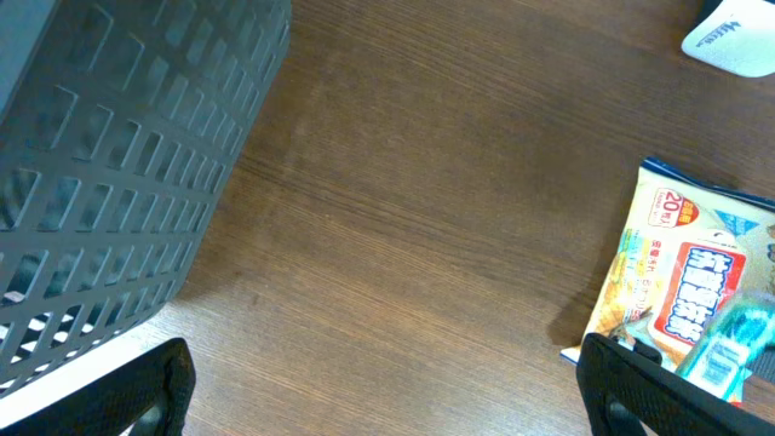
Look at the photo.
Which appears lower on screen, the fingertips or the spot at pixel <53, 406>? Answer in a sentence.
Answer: In the frame, the spot at pixel <53, 406> appears lower than the fingertips.
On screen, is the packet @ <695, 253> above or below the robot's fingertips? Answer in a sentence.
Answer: The packet @ <695, 253> appears above the robot's fingertips in the picture.
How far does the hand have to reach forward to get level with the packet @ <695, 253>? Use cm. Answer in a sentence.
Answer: The fingertips would draw level with the packet @ <695, 253> after a forward move of 24.0 cm.
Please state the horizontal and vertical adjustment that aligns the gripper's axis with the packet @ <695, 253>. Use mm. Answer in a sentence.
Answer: To line the gripper up with the packet @ <695, 253> in its own frame, it should move 286 mm right and 115 mm down.
